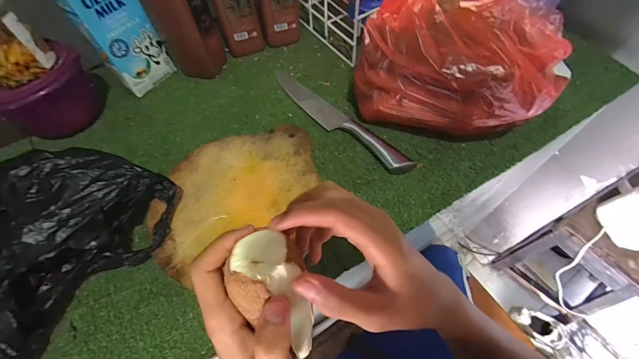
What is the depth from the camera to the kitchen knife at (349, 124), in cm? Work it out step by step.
Edge pixels: (277, 78), (411, 170)
True size across the line of sight ~ 27.3 cm
Size in pixels = sqrt((411 - 277)**2 + (170 - 78)**2) = 163 px
Focal length ~ 300 px
Distance = focal length * true size / size in pixels = 300 * 27.3 / 163 = 50.2 cm
